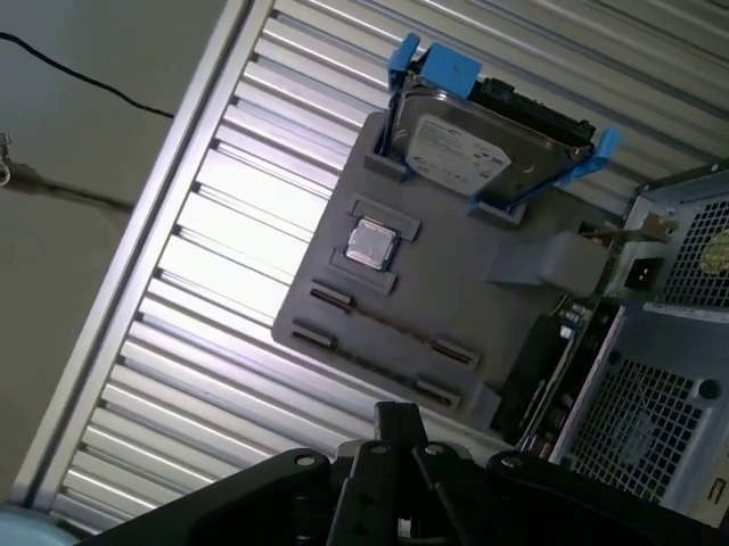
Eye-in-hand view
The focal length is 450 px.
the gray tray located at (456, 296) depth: 37 centimeters.
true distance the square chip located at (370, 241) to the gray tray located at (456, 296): 8 centimeters.
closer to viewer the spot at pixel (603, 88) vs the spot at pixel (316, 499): The spot at pixel (316, 499).
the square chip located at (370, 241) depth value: 35 centimeters.
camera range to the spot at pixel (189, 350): 37 centimeters.
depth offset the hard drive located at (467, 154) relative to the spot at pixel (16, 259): -85 centimeters.
